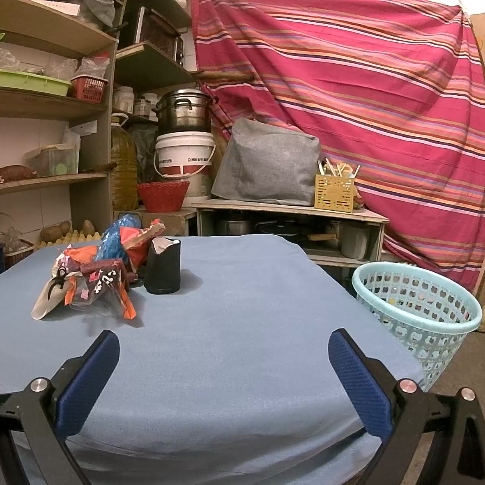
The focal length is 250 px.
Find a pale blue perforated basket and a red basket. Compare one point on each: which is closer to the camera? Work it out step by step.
Pale blue perforated basket: pixel (425, 308), depth ≈ 39.0 cm
Red basket: pixel (163, 197), depth ≈ 98.9 cm
Compare the depths: 39.0 < 98.9
Closer: pale blue perforated basket
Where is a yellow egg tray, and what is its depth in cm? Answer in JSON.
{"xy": [69, 236], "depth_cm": 96.6}
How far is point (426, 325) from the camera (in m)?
0.223
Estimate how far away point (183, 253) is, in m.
0.557
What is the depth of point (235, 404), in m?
0.178
